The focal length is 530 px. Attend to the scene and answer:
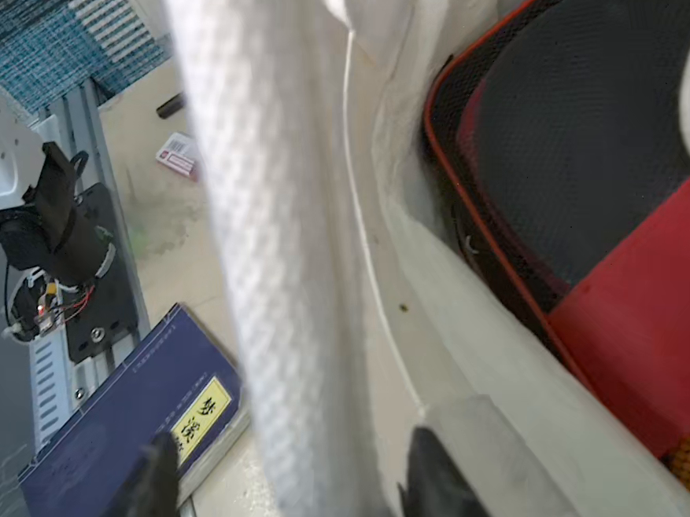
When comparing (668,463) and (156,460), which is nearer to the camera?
(156,460)

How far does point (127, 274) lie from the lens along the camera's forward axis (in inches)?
20.86

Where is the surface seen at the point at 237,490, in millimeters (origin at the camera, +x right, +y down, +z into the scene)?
(-82, 156, 415)

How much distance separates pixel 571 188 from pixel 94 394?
41.8 cm

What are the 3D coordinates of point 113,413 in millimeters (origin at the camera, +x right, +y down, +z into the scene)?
(-199, 120, 458)

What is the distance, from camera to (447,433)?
6.00 inches

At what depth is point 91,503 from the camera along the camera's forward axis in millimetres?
430

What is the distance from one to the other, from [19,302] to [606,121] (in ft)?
1.81

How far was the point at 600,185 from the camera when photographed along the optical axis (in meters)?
0.25

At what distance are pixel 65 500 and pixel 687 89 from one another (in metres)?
0.49

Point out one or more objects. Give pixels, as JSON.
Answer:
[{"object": "white loop handle", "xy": [256, 109]}]

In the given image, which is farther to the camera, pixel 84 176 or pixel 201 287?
pixel 84 176

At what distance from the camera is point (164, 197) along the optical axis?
57.0 cm

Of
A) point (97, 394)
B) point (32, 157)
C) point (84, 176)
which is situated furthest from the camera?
point (84, 176)

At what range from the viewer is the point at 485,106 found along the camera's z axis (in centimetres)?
26.9

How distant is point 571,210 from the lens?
0.25 m

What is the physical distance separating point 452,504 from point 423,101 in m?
0.22

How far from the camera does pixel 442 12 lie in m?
0.25
